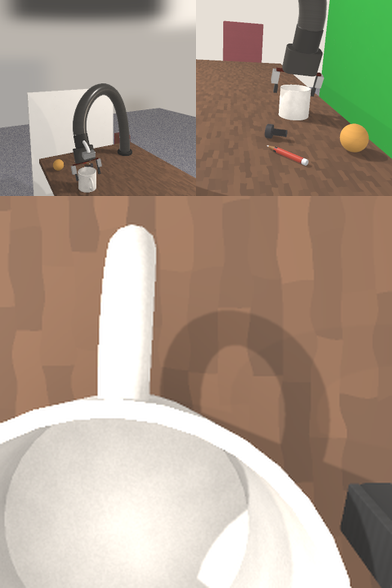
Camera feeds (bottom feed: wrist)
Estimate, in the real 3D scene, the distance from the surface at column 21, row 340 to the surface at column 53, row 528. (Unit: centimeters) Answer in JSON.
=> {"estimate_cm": 6.0}
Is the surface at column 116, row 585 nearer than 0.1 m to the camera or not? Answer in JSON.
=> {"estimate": false}
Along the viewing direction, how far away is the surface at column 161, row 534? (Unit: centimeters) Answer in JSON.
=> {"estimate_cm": 15.7}
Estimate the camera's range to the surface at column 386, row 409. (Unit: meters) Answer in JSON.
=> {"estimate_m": 0.168}
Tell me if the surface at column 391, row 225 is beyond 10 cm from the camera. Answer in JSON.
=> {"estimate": true}
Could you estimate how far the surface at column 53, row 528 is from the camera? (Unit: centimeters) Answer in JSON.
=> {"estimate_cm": 15.4}
